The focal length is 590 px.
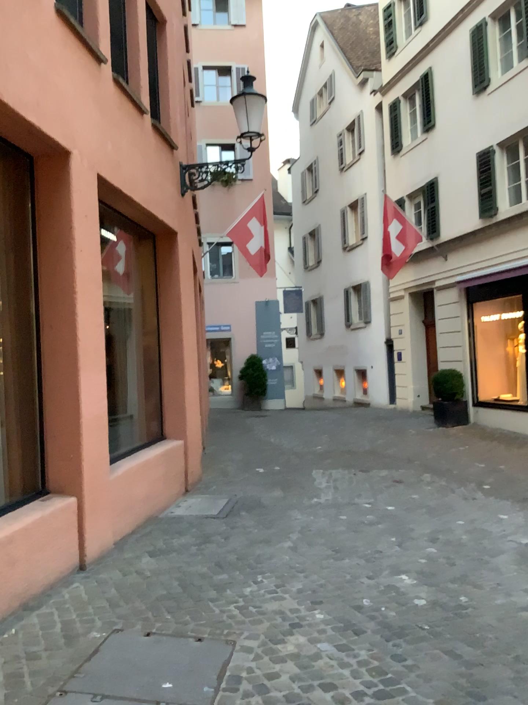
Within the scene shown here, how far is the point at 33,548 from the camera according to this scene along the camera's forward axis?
3697mm

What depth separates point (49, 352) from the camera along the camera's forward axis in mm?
4520

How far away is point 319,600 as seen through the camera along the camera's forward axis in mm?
3811

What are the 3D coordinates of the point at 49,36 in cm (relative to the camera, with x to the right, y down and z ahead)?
(-154, -223, 427)

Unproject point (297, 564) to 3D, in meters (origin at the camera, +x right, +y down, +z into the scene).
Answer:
(0.26, 1.66, 4.47)

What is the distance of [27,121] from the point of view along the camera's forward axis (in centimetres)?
387

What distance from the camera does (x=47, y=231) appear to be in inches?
179

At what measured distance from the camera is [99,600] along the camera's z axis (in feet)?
12.3

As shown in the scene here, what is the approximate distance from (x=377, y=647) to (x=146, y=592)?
1.55 metres

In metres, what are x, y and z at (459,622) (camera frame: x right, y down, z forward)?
(1.18, 1.67, 3.55)

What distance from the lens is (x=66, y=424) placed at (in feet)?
14.7

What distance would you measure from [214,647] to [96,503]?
1.85 metres

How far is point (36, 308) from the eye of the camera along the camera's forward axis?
4645 mm

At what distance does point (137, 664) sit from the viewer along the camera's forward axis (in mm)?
2955
